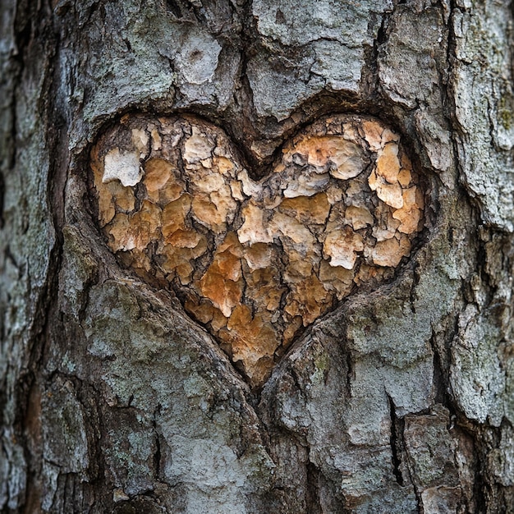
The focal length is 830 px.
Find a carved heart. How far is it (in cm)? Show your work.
Location: (256, 223)
Endpoints: (98, 211), (416, 231)
Span in pixels = √((416 - 98)² + (231 - 211)²) = 319 px
Physical span ≈ 18.0 cm
Depth = focal length · physical span / span in pixels = 830 · 18.0 / 319 = 46.8 cm
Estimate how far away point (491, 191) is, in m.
0.478
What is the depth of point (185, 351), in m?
0.463
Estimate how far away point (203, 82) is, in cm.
46.5
